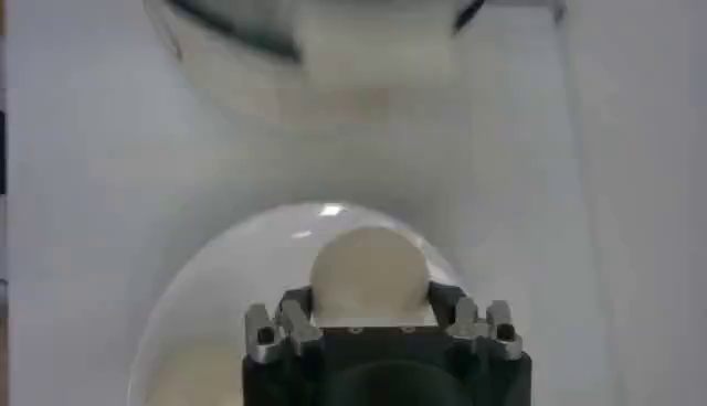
Estimate how far the point at (590, 109) lies from the point at (362, 378) in the physical scene. Give it in cm. No need to be exact. Number only. -> 47
State how much farther from the camera the point at (496, 92) is than the point at (9, 134). Give it in cm. No need to be exact. Number only. -> 12
What is the depth value of the point at (98, 146) (cm)? No need to be exact. Number only. -> 32
How much distance separates the camera from the point at (343, 57) (cm)? No need to be exact. Number only. -> 18
Guess how far the point at (362, 378) is from the lens. Give it in cm. No need to be exact. Number only. -> 11
